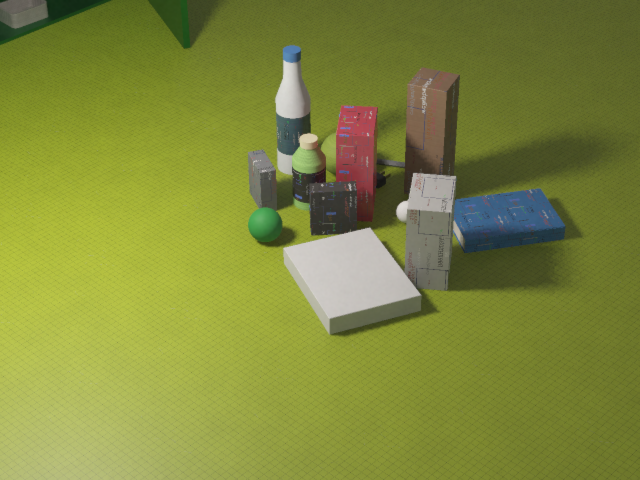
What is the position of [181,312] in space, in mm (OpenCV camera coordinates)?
(-212, 111, 1993)

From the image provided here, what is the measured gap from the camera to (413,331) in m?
1.951

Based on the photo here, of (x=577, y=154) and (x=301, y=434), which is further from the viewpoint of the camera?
(x=577, y=154)

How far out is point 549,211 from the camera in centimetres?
216.3

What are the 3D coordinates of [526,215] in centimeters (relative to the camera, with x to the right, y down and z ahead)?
(34.1, -4.0, 215.4)

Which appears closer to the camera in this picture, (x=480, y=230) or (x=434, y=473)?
(x=434, y=473)

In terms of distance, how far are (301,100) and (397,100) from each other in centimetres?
34.7

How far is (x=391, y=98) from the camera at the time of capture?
2.532m

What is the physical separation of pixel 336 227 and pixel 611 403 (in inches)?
22.11

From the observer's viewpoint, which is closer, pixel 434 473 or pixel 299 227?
pixel 434 473

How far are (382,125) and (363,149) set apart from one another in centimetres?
35.1

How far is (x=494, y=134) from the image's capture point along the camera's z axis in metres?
2.418

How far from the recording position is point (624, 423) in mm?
1786

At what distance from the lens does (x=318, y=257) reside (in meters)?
2.054

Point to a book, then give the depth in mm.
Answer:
(506, 221), 2140 mm

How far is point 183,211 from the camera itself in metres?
2.218

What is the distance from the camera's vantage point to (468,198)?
219.7 centimetres

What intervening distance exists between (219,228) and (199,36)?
717 millimetres

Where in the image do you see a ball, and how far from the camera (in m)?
(265,224), 2.105 m
